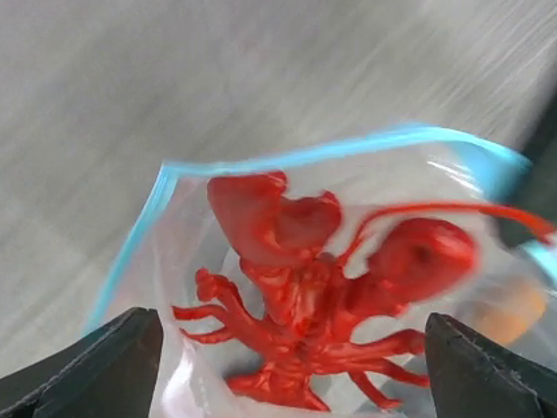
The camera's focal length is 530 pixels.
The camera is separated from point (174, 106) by three hundred fifty-nine millimetres.
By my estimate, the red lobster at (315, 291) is two hundred four millimetres from the camera.
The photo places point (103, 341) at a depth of one hundred fourteen millimetres.
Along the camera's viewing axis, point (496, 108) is three hundred ninety-eight millimetres out.
